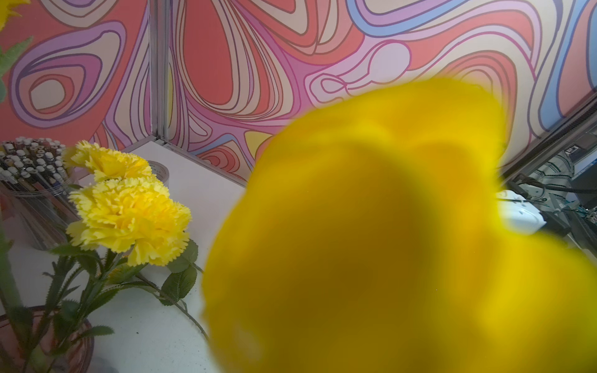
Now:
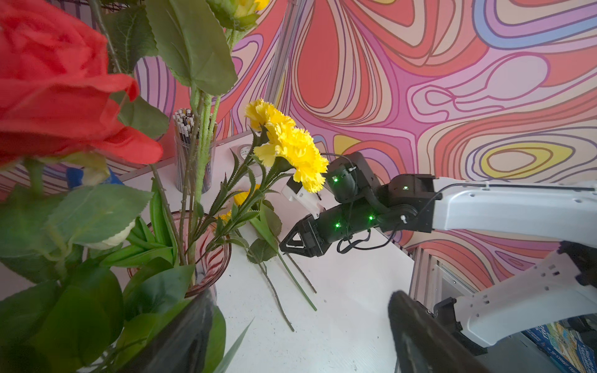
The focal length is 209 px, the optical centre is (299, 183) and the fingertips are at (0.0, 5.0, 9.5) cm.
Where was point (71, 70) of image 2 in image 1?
out of view
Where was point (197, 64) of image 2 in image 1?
out of view
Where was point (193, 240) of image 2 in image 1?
[31, 349]
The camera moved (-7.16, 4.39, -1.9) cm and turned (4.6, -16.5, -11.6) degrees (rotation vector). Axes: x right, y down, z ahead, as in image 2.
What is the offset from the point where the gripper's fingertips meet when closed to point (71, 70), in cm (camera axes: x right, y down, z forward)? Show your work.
In image 1: out of view, so can't triangulate
Estimated depth ≈ 7.7 cm
Right of the camera ≈ -8.4 cm
Down from the camera ≈ -3.9 cm
From the fingertips = (right, down, depth) − fingertips = (-8.4, -3.9, 7.7) − (0.0, 5.0, 9.5) = (-8.4, -8.9, -1.8) cm
If I closed now, would that point be between the fingertips? no
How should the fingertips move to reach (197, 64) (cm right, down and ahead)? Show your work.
In image 1: out of view, so can't triangulate
Estimated depth ≈ 16.4 cm
Right of the camera ≈ -8.1 cm
Down from the camera ≈ -8.8 cm
From the fingertips = (right, down, depth) − fingertips = (-8.1, -8.8, 16.4) − (0.0, 5.0, 9.5) = (-8.1, -13.8, 6.9) cm
If I closed now, would that point be between the fingertips? no
